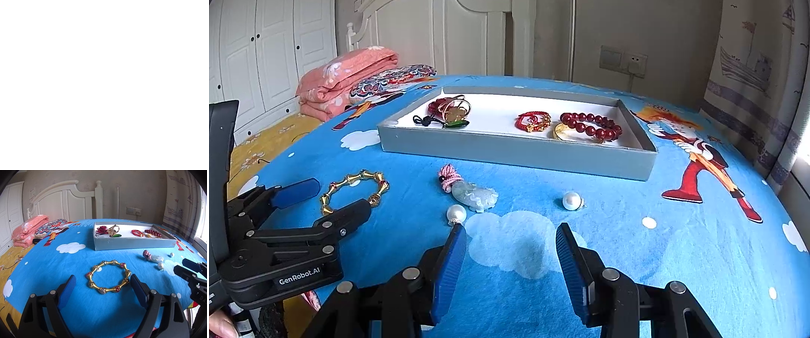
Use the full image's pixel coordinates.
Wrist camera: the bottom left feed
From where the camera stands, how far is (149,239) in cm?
17.9

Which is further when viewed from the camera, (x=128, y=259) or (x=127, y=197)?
(x=127, y=197)

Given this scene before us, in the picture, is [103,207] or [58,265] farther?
[103,207]

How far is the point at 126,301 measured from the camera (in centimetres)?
9.1

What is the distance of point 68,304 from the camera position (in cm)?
8.7

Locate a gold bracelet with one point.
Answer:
[110, 289]

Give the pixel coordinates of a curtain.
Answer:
(181,209)

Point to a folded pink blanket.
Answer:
(29, 232)

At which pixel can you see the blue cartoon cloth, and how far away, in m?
(45, 267), 0.144 m

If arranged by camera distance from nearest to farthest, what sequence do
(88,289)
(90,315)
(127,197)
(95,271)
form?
(90,315)
(88,289)
(95,271)
(127,197)

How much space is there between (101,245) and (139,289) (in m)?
0.129

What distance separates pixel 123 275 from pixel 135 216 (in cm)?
86.0

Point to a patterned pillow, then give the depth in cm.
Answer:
[50,228], 54.4 cm

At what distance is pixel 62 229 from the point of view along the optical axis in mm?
354

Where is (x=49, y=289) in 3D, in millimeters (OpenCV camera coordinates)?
(-89, 56, 102)

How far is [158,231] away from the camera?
11.56 inches

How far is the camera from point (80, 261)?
160 millimetres

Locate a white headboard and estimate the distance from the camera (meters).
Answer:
[72,203], 0.764 meters

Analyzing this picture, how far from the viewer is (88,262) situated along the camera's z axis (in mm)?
159

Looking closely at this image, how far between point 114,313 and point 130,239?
15.7 cm

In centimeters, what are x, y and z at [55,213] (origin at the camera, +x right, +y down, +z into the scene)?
(-66.4, -57.9, 85.7)

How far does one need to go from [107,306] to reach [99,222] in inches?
11.78

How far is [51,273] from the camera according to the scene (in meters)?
0.131
